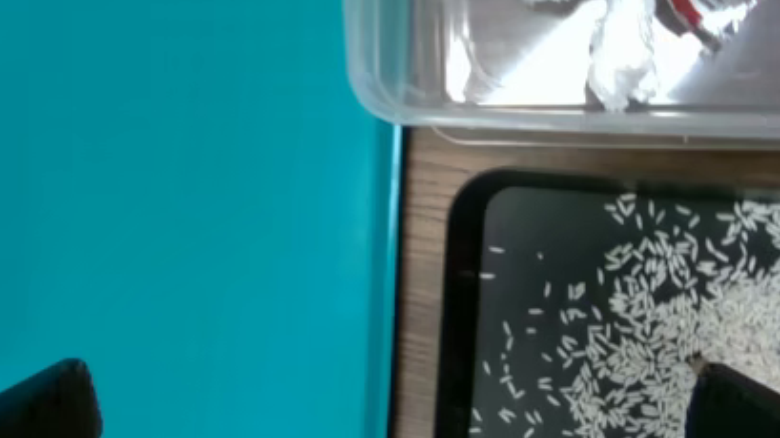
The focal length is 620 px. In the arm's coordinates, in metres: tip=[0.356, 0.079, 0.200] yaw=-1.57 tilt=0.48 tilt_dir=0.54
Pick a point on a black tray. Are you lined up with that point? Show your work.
Black tray: at (533, 212)
Spot straight below the gripper: (504, 234)
Error right in the image ≈ 0.013 m
Error up in the image ≈ 0.011 m
Image right, in the arm's axes = (cos(yaw), sin(yaw)) = (cos(-1.57), sin(-1.57)) = (0.001, -1.000)
Image up, in the arm's axes = (-sin(yaw), cos(yaw)) = (1.000, 0.001)
Move = error right × image right + error up × image up = 0.013 × (0.001, -1.000) + 0.011 × (1.000, 0.001) = (0.011, -0.013) m
New position = tip + move = (0.356, 0.079) + (0.011, -0.013) = (0.367, 0.066) m
Distance to move = √(0.011² + (-0.013)²) = 0.017 m
Lined up (within 0.02 m)? 0.017 < 0.02, so yes
